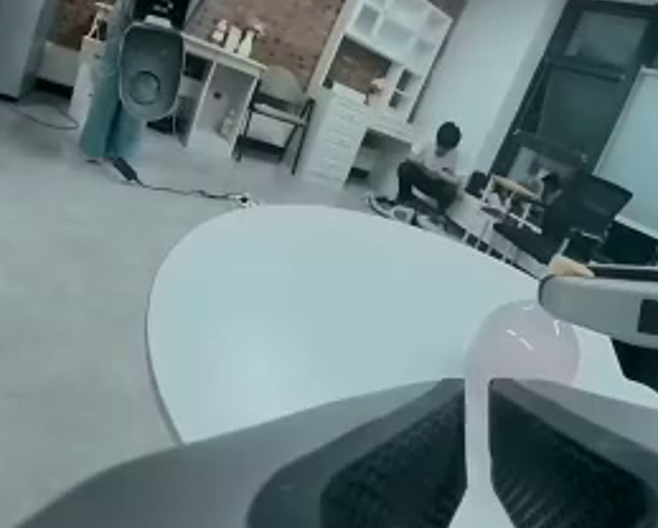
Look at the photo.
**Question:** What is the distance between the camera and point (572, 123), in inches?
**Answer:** 104.4 inches

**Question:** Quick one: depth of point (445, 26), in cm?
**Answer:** 324.5 centimetres

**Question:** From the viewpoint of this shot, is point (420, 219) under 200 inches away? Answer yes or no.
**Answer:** yes

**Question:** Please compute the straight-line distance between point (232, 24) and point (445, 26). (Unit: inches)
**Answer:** 79.4 inches

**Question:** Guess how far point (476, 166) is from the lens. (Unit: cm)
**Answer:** 320.2 centimetres

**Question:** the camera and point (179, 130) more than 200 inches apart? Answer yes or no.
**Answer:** no

